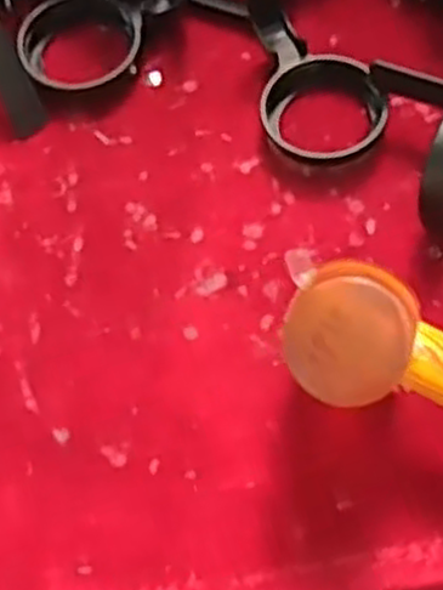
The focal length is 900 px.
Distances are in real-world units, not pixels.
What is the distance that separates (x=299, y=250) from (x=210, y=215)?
0.055 m

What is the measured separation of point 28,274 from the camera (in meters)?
0.510

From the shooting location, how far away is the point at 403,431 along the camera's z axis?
44.8 cm

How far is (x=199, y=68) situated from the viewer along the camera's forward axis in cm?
55.8

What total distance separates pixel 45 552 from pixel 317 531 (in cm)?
13.1

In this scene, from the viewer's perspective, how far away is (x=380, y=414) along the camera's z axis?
0.454 meters

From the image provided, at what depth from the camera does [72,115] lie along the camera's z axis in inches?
21.67

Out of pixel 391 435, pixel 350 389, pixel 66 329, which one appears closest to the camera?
pixel 350 389

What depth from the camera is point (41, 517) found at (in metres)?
0.456

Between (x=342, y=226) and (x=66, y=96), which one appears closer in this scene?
(x=342, y=226)

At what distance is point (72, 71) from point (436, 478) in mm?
329

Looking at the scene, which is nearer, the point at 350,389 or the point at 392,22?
the point at 350,389

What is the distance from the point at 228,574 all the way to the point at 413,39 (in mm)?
333

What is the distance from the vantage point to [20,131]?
1.783ft

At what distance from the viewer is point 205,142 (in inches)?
21.07

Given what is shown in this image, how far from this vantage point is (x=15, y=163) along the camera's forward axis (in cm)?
54.3

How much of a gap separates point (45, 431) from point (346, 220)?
7.73 inches

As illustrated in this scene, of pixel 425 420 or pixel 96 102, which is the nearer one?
pixel 425 420

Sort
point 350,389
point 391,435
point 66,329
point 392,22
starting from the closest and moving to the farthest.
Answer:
point 350,389 < point 391,435 < point 66,329 < point 392,22

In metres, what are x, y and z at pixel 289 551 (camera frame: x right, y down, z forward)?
(0.033, 0.122, 0.433)

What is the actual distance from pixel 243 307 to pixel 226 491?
9.9 centimetres

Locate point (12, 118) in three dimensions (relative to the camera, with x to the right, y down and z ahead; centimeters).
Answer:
(-12.1, -10.4, 54.1)

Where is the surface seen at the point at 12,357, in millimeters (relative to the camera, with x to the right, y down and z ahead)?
(-109, 33, 492)
